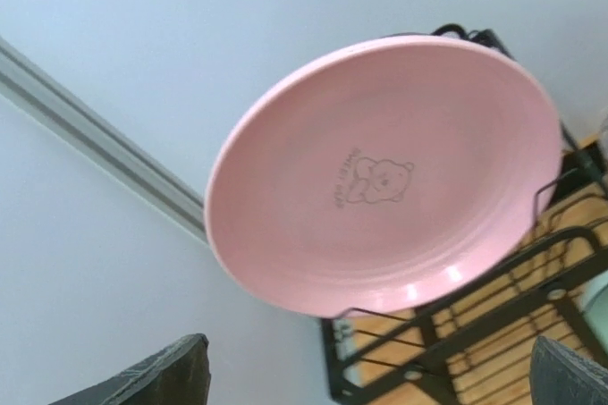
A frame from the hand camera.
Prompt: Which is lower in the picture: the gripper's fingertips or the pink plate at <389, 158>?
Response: The gripper's fingertips are lower in the picture.

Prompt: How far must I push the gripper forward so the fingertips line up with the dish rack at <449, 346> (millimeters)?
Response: The dish rack at <449, 346> lies ahead of the gripper tips, along the gripper axis, by 106 mm.

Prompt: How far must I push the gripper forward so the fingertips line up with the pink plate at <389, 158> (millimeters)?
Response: The pink plate at <389, 158> lies ahead of the gripper tips, along the gripper axis, by 184 mm.

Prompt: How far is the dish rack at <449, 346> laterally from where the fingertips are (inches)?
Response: Relative to the jaws, the side-to-side position of the dish rack at <449, 346> is 1.7 in right.

